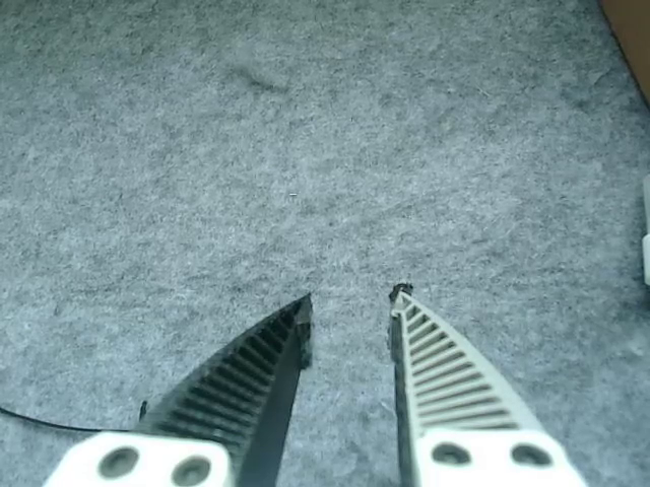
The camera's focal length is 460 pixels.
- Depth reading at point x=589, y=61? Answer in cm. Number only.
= 20.7
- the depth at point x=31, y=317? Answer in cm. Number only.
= 21.5
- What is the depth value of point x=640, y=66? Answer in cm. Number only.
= 19.1
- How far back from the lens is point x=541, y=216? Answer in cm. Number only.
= 18.8
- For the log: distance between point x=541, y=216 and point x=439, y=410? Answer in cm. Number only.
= 12.9
